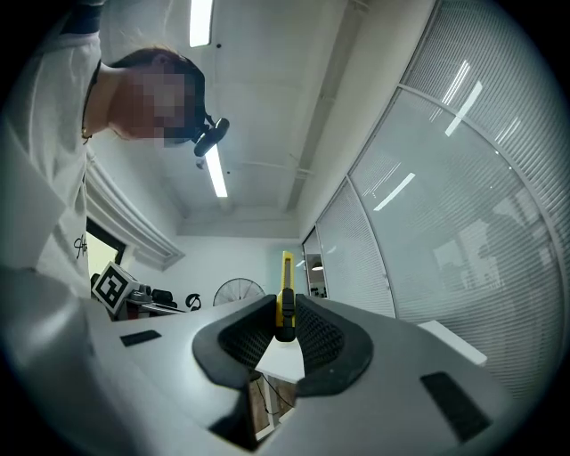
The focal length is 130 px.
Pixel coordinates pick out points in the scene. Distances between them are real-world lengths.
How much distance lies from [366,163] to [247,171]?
2.278 metres

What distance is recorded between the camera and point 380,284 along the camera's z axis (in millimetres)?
983

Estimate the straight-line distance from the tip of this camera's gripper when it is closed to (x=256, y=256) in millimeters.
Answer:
2954

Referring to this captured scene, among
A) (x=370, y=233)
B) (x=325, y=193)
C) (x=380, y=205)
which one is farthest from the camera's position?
(x=325, y=193)

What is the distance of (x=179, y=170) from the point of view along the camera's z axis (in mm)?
2224

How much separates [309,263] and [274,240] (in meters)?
0.974

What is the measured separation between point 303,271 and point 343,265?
1.462 metres

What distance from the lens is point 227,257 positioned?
9.156 ft

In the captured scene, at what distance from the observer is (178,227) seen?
2910 millimetres

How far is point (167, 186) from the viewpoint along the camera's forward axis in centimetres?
237.1

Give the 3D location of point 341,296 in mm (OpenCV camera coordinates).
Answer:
(707, 864, 1537)

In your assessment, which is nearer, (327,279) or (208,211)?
(327,279)

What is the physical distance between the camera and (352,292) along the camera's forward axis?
135.2cm

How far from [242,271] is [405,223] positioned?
109.91 inches

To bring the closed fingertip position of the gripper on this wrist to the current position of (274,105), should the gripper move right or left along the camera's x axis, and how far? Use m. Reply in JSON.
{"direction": "left", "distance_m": 0.168}

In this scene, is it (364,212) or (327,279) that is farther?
(327,279)

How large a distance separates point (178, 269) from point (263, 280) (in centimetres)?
191.4

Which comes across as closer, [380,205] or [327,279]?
[380,205]

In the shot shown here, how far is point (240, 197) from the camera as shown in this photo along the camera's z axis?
3293 mm

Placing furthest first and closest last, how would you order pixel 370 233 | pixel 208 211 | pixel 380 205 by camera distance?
pixel 208 211
pixel 370 233
pixel 380 205

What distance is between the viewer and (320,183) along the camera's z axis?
7.575ft

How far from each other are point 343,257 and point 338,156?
1393 millimetres

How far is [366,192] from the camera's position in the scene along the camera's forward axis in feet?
4.063

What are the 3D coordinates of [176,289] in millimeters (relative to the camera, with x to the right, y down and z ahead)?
(-2294, 1293, 2220)

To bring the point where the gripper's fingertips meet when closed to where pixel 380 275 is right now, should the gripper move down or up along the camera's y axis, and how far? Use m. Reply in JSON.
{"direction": "down", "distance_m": 0.360}

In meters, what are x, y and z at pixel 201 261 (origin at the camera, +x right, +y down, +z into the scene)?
(-1.855, 0.727, 2.636)

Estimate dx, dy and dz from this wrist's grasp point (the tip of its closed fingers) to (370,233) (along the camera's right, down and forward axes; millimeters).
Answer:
(820, -1, 1071)
